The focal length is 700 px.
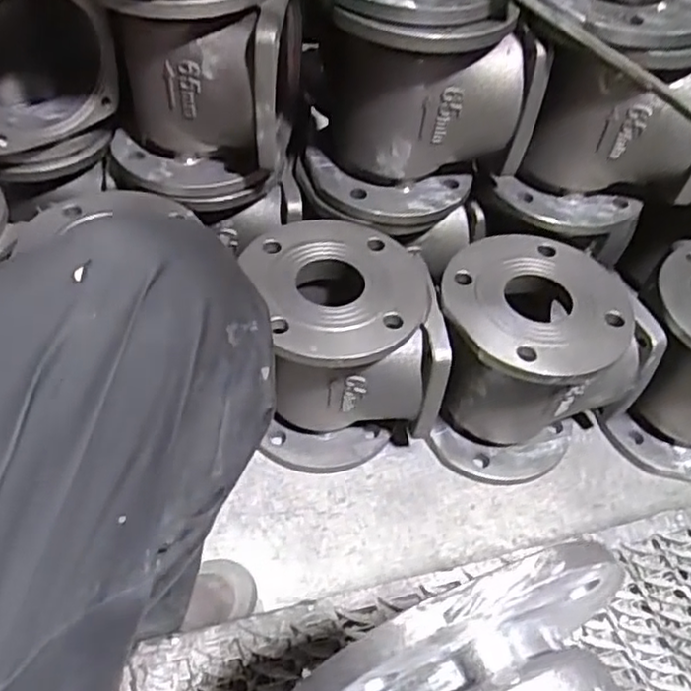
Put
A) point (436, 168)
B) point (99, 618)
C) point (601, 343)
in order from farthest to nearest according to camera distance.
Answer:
point (436, 168)
point (601, 343)
point (99, 618)

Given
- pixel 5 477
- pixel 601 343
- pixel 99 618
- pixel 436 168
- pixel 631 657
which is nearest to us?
pixel 5 477

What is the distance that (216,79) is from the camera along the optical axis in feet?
2.027

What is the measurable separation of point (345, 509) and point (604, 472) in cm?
28.8

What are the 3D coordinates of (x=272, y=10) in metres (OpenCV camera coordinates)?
(-0.062, -0.286, 0.594)

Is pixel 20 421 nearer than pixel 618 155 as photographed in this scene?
Yes

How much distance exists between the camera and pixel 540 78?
2.034 feet

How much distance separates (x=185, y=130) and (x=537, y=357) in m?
0.395

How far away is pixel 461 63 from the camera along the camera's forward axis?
59.1 cm

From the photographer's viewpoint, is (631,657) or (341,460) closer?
(631,657)

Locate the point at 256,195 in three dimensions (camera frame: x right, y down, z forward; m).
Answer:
(-0.094, -0.158, 0.733)

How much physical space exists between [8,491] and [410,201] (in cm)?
51.5

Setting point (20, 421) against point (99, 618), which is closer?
point (20, 421)

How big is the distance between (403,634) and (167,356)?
5.82 inches

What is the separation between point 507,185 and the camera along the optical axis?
27.97 inches

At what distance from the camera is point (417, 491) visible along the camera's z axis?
0.733m

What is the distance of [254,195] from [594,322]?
1.192ft

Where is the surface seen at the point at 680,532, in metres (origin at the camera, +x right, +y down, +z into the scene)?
(0.241, 0.134, 0.501)

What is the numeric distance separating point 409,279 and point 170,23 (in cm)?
29.8

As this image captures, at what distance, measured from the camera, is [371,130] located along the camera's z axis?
2.172 feet

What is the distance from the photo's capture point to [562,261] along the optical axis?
0.681 meters

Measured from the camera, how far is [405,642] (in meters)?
0.263

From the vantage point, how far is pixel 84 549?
11.63 inches
